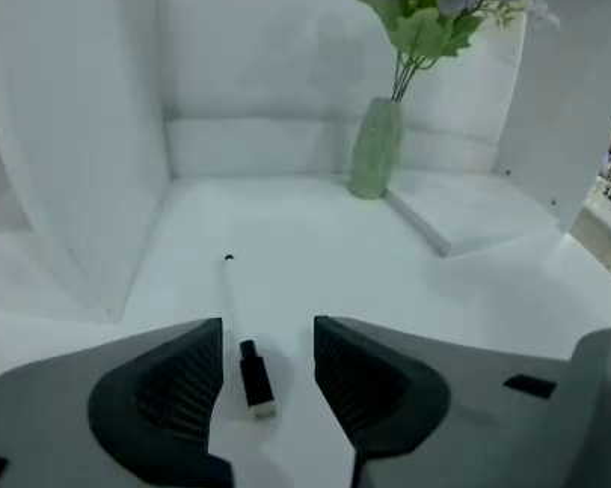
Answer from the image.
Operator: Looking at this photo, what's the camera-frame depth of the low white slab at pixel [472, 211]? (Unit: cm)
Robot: 29.9 cm.
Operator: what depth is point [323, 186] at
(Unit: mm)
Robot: 321 mm.
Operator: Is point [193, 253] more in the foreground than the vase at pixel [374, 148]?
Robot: Yes.
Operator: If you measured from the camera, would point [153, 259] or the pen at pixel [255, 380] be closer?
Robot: The pen at pixel [255, 380].
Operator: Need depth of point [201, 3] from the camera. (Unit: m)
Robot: 0.167 m.
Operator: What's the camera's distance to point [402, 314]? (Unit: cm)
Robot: 17.6 cm.
